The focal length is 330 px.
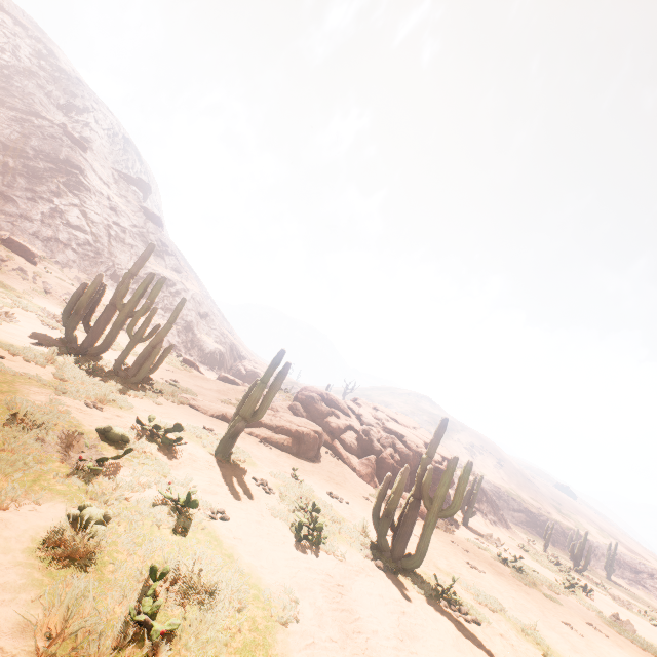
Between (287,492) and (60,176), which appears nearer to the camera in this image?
(287,492)

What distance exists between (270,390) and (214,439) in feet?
8.72

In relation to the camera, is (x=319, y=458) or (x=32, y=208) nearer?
(x=319, y=458)

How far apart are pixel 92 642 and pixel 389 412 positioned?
24.3m

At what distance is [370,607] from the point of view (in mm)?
5516

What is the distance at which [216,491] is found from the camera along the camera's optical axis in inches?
277

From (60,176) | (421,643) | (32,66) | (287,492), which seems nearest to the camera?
(421,643)

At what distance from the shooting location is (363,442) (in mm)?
20391

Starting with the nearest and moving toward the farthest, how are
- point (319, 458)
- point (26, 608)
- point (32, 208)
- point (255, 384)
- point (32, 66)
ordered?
point (26, 608), point (255, 384), point (319, 458), point (32, 208), point (32, 66)

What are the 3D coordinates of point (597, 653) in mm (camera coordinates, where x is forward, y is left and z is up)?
(9203, -7549, -9102)

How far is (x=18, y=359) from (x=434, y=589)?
39.3 feet

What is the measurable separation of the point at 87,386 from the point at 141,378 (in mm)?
3171

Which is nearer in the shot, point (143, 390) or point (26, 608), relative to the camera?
point (26, 608)

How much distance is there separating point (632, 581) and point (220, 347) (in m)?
68.1

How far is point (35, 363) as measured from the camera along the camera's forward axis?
29.0 feet

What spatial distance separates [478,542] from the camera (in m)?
18.1

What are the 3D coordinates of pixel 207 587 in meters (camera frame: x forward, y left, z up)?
(3.74, 1.37, -2.95)

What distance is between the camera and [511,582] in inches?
489

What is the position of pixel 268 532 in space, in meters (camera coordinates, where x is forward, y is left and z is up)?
(6.33, 1.16, -3.93)

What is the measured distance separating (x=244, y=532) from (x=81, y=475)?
2.82 metres

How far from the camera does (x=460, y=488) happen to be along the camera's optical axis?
8.13 metres

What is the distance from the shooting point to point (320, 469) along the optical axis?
49.7 feet

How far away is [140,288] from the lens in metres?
14.5
